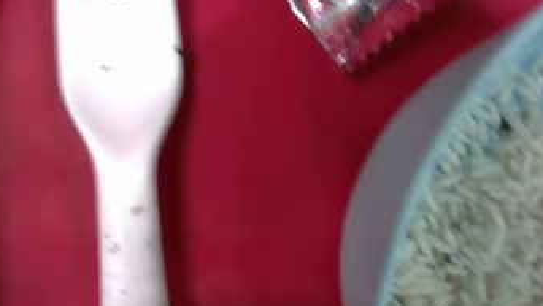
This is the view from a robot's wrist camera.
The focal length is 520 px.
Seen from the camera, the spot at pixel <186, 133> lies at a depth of eleven centimetres.
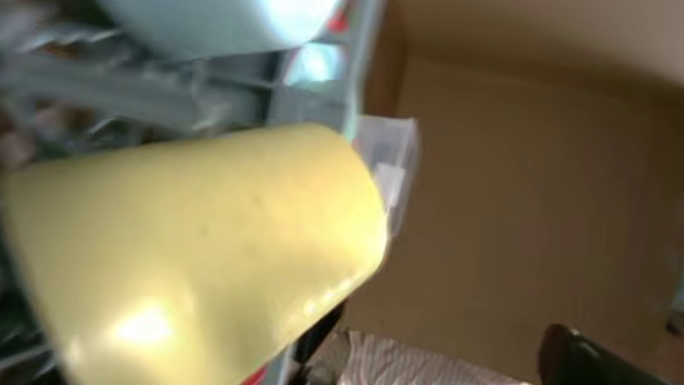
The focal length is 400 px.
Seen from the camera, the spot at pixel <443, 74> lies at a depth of one hundred six centimetres.
